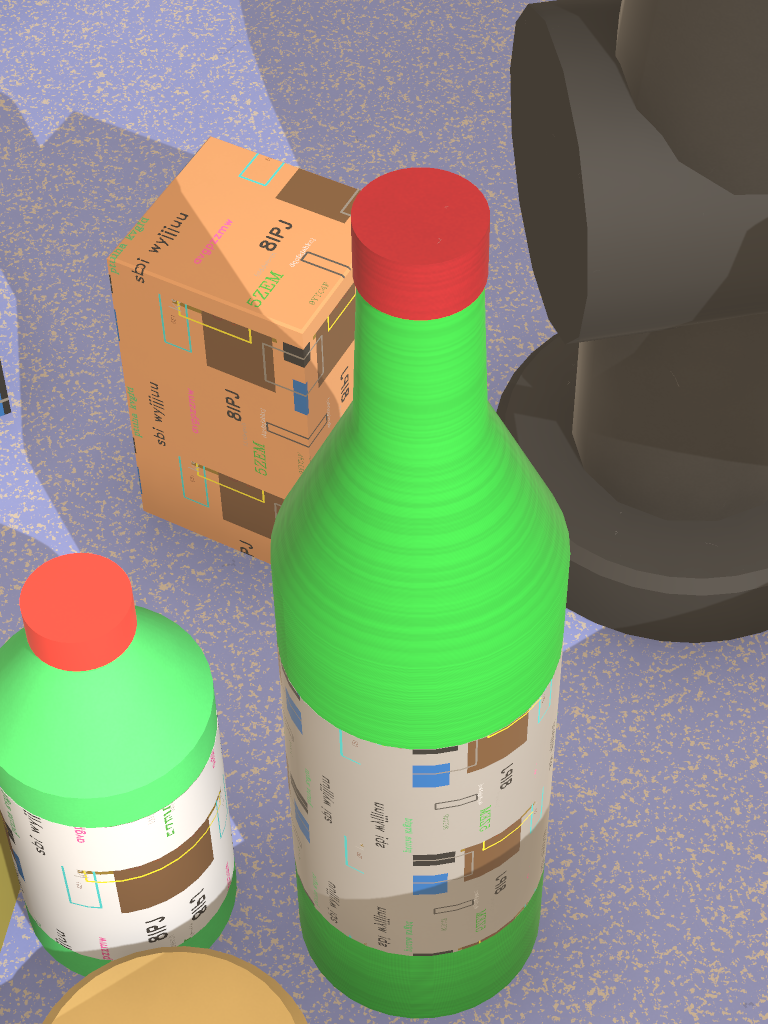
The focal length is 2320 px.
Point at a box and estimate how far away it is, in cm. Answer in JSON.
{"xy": [235, 338], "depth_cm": 73.2}
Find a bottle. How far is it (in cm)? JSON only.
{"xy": [420, 632], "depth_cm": 55.9}
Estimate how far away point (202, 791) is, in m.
0.66
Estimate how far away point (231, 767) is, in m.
0.77
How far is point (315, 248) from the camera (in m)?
0.74
